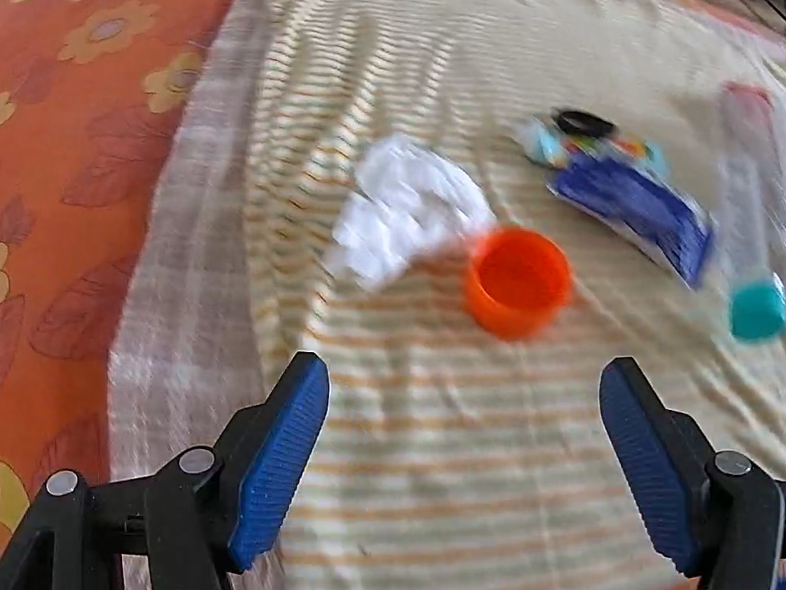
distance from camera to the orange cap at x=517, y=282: 224 mm
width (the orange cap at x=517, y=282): 47 mm
